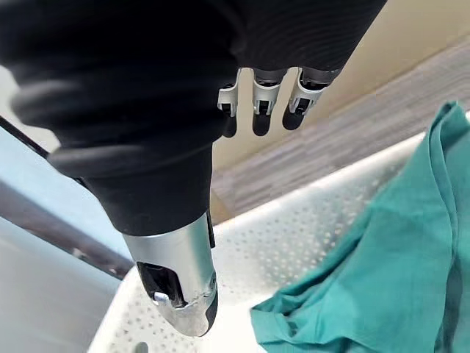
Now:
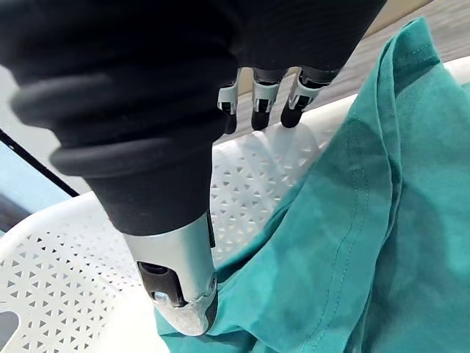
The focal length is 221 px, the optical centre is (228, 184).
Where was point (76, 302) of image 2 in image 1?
hidden
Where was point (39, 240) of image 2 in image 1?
hidden
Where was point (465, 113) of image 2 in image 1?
out of view
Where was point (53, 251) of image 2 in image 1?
hidden
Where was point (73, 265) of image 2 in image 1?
hidden
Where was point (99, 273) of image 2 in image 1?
hidden
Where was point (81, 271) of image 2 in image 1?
hidden
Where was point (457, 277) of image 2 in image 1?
out of view
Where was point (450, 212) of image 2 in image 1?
out of view
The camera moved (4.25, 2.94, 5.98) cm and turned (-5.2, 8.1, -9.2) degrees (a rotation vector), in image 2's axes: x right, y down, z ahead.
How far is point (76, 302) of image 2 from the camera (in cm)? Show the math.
In image 1: hidden, so can't triangulate
Estimated depth ≈ 21.8 cm
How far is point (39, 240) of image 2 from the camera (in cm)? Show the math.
In image 1: hidden, so can't triangulate
Estimated depth ≈ 19.3 cm
